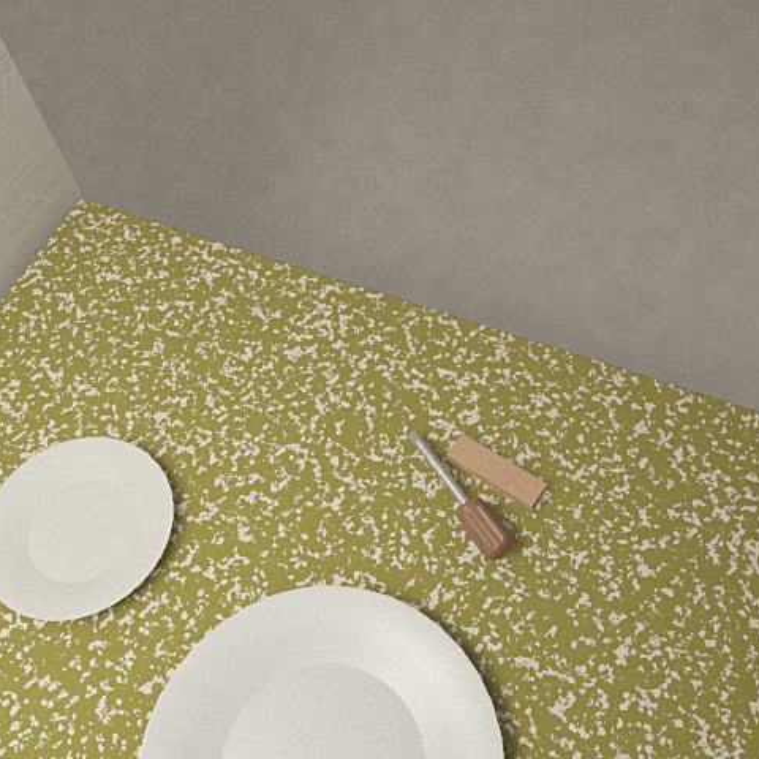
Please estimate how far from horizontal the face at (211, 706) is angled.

20°

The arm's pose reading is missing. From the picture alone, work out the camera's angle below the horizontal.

58°

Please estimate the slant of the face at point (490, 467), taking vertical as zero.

90°

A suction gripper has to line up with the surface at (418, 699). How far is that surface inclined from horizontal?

17°

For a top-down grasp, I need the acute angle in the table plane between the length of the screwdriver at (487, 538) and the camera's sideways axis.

57°

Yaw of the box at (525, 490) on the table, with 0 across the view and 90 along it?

37°

